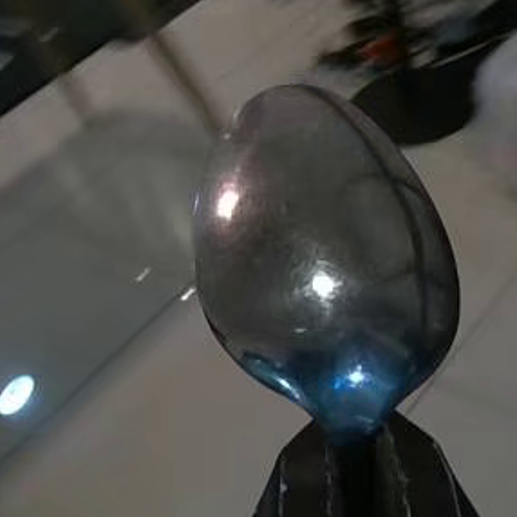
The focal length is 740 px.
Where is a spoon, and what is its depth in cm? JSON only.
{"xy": [328, 273], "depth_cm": 10.4}
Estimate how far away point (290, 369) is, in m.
0.104
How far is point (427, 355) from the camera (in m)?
0.103
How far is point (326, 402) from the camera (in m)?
0.100
